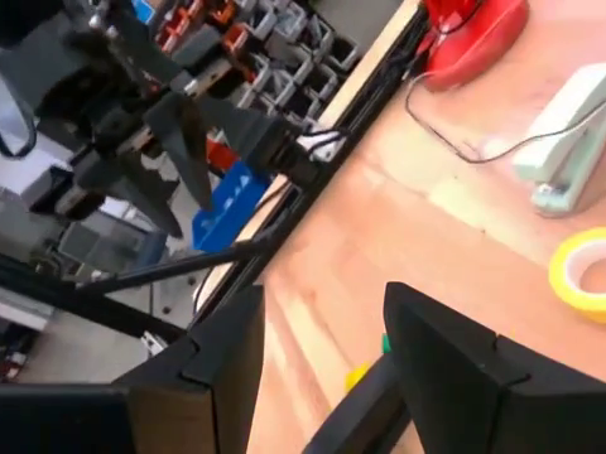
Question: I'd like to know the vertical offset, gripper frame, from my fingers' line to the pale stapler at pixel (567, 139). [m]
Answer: up 0.012

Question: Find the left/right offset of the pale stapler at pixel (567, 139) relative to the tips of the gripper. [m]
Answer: right 0.203

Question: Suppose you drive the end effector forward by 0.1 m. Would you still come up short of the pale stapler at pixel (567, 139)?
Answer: Yep.

